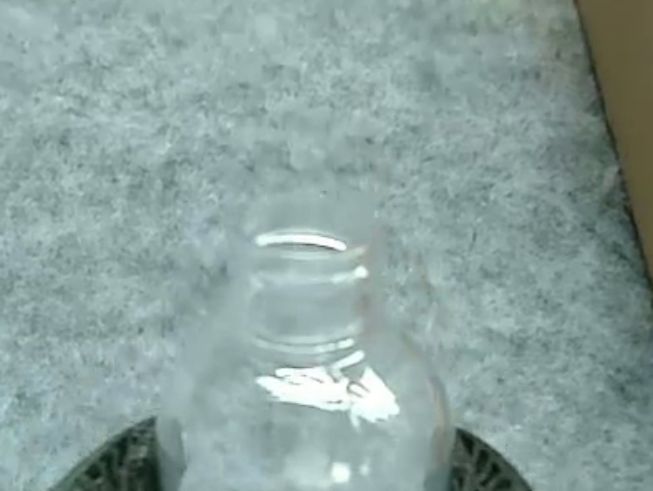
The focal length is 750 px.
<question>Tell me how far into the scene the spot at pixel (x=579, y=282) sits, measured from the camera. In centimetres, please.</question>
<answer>18.6 cm</answer>
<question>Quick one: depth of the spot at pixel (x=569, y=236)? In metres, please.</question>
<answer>0.190 m</answer>
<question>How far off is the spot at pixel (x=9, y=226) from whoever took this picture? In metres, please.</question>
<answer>0.181 m</answer>
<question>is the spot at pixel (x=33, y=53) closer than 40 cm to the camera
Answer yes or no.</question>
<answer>Yes</answer>
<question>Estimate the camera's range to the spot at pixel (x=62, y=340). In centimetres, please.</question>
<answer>17.2 cm</answer>
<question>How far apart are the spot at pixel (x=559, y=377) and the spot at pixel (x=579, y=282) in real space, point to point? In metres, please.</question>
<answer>0.024 m</answer>
